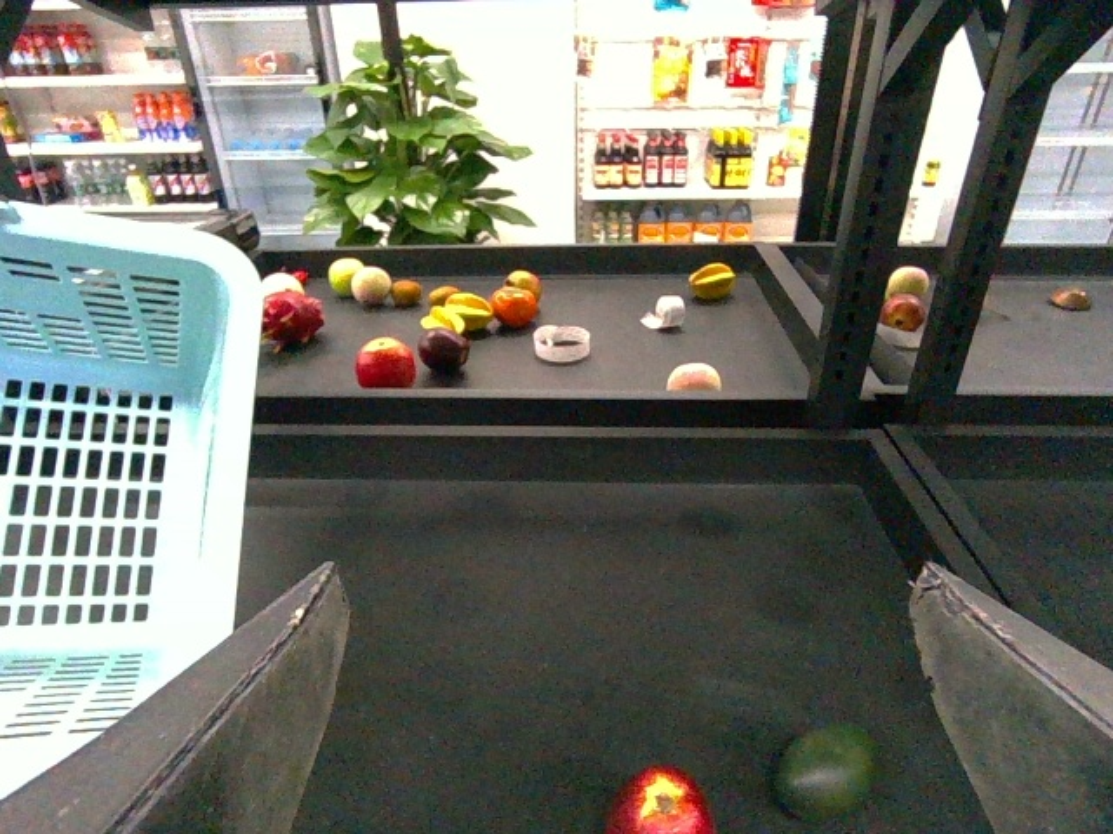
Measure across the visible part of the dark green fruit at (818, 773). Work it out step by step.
True size ≈ 6.9 cm
Opposite edges: (778, 773), (875, 773)
Size in the image = 875 − 778 = 97 px
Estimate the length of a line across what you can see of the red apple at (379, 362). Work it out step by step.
True size ≈ 9.1 cm
Opposite edges: (355, 362), (414, 362)
Size in the image = 414 − 355 = 59 px
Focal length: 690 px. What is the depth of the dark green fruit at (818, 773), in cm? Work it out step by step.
Distance = focal length × true size ÷ size in the image = 690 × 6.9 ÷ 97 = 49.1 cm
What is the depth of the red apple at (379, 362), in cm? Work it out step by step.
Distance = focal length × true size ÷ size in the image = 690 × 9.1 ÷ 59 = 106.4 cm
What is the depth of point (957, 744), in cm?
8.8
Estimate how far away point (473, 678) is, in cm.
63.0
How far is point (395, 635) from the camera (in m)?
0.676
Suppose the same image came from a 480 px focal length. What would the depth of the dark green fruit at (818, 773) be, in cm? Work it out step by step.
Distance = focal length × true size ÷ size in the image = 480 × 6.9 ÷ 97 = 34.1 cm
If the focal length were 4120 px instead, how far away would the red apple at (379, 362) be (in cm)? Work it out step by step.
Distance = focal length × true size ÷ size in the image = 4120 × 9.1 ÷ 59 = 635.5 cm
